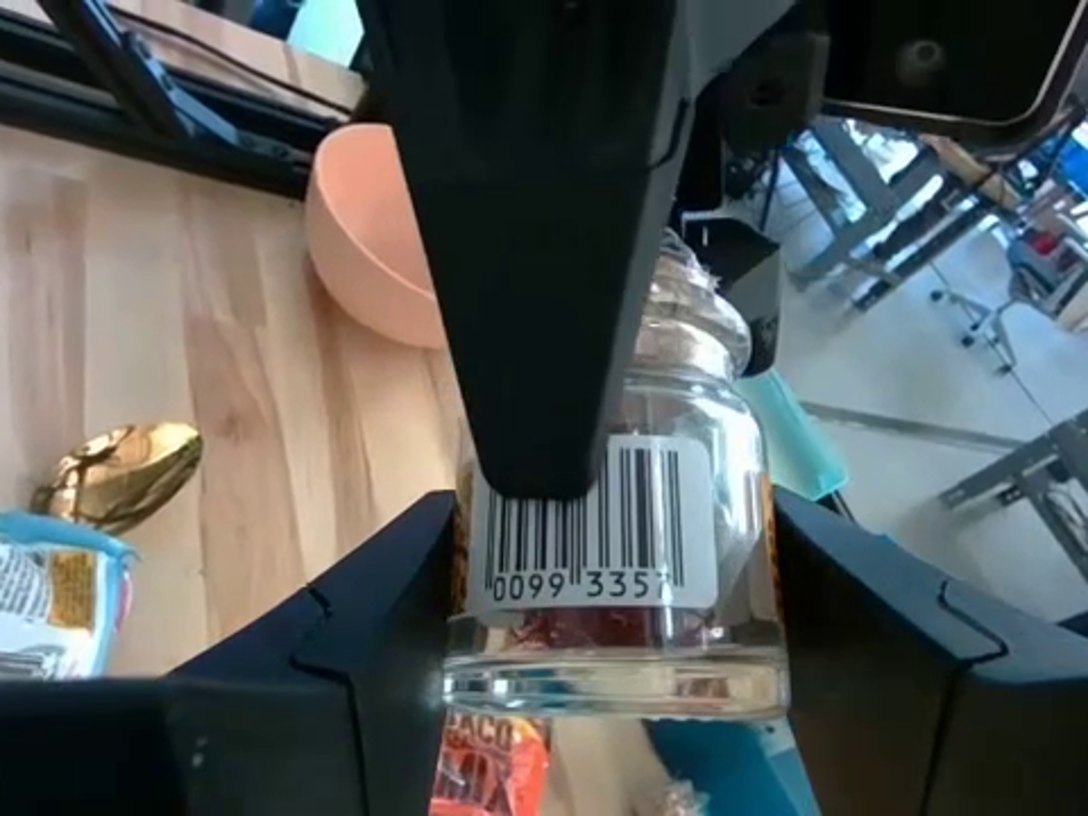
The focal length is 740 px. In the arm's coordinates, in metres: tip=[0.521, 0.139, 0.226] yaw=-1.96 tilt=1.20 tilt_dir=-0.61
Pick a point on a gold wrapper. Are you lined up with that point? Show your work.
Gold wrapper: pixel (123, 474)
Where the gripper would land if lowered vertically: (619, 527)
Error right in the image ≈ -0.088 m
Error up in the image ≈ 0.116 m
Image right, in the arm's axes = (cos(yaw), sin(yaw)) = (cos(-1.96), sin(-1.96)) = (-0.379, -0.925)
Image up, in the arm's axes = (-sin(yaw), cos(yaw)) = (0.925, -0.379)
Move = error right × image right + error up × image up = -0.088 × (-0.379, -0.925) + 0.116 × (0.925, -0.379) = (0.141, 0.037) m
Goal = tip + move = (0.521, 0.139) + (0.141, 0.037) = (0.662, 0.176) m
Distance to move = √(0.141² + 0.037²) = 0.146 m
Lined up (within 0.02 m)? 0.146 ≥ 0.02, so no
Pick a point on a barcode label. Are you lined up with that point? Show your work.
Barcode label: pixel (585, 533)
Where the gripper would land if lowered vertically: (619, 527)
Error right in the image ≈ -0.017 m
Error up in the image ≈ -0.018 m
Image right, in the arm's axes = (cos(yaw), sin(yaw)) = (cos(-1.96), sin(-1.96)) = (-0.379, -0.925)
Image up, in the arm's axes = (-sin(yaw), cos(yaw)) = (0.925, -0.379)
Move = error right × image right + error up × image up = -0.017 × (-0.379, -0.925) + (-0.018) × (0.925, -0.379) = (-0.010, 0.023) m
Goal = tip + move = (0.521, 0.139) + (-0.010, 0.023) = (0.511, 0.162) m
Distance to move = √((-0.010)² + 0.023²) = 0.025 m
Lined up (within 0.02 m)? 0.025 ≥ 0.02, so no
